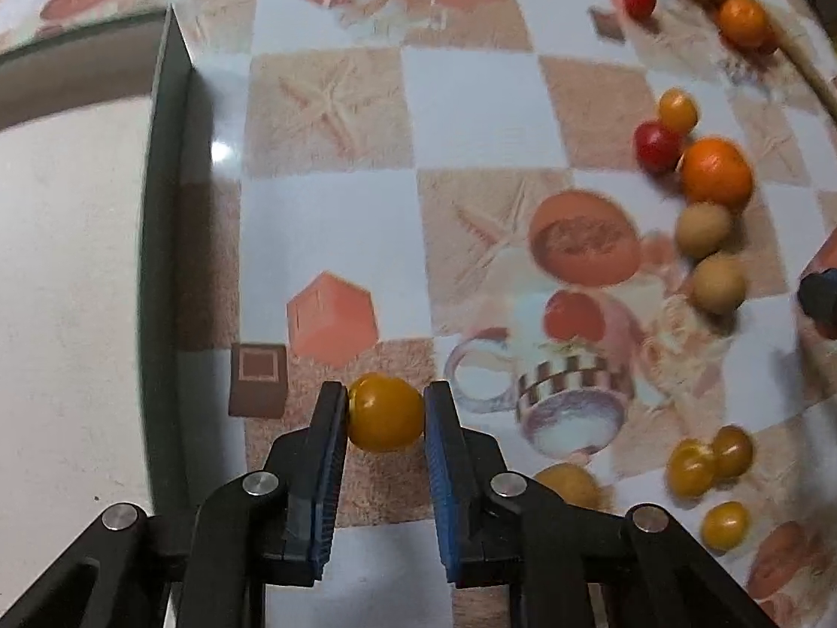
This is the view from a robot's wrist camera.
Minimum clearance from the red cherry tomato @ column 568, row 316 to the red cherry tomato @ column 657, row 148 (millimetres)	66
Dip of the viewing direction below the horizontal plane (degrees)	77
